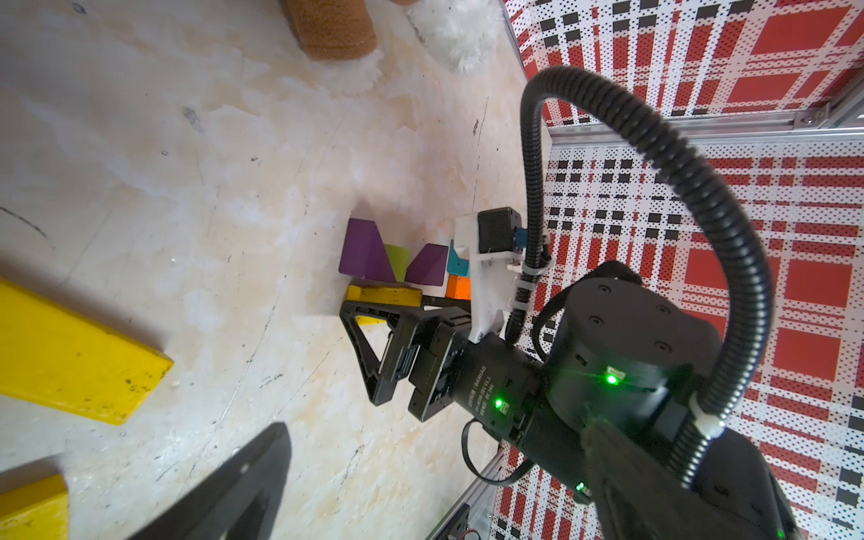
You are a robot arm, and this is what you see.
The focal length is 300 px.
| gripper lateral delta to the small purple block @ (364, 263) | 2.1 in to the left. |
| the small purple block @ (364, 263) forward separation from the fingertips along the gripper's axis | 5.6 in. |
